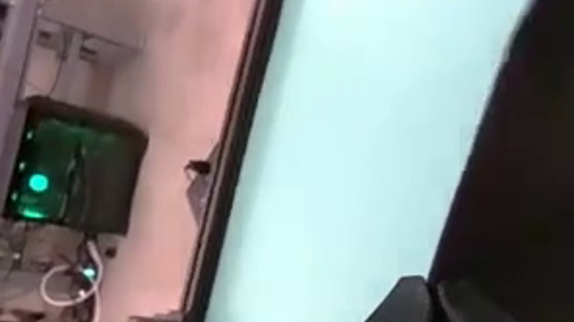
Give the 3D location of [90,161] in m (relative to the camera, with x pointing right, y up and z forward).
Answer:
(-0.712, -0.008, 2.436)

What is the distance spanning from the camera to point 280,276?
43.0 cm

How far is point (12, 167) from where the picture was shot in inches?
93.05

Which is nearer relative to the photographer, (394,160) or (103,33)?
(394,160)

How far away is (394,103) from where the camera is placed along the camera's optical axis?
1.238 feet

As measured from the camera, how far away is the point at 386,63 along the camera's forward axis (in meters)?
0.39

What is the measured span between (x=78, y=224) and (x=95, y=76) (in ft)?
2.65

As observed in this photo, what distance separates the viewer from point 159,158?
7.654 ft

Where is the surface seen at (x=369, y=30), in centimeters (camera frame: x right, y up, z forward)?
(5.5, 8.4, 40.9)

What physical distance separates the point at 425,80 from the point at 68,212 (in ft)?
7.39

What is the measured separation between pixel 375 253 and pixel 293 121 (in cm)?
13.1

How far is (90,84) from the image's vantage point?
2.98 m

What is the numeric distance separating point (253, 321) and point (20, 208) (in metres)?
2.13

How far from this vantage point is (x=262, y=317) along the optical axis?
17.16 inches

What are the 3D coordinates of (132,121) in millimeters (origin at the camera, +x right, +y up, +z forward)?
(-585, 150, 2556)

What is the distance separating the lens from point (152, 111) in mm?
2443

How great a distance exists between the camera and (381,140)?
380 mm

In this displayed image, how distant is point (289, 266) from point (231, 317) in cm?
7.4

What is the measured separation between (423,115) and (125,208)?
2242mm

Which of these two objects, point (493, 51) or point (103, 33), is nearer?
point (493, 51)
